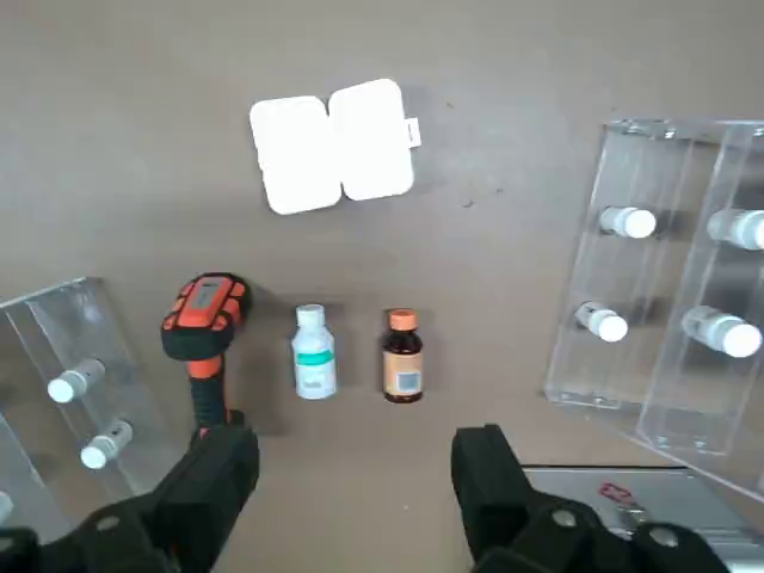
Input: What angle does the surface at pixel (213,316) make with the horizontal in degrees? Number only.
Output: 74
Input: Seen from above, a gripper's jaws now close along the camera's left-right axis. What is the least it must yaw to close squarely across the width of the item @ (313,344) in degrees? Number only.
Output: 7
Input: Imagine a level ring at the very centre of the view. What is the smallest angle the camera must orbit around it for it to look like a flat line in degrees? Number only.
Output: 76
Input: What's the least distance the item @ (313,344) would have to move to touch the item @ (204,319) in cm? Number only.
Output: 5.1
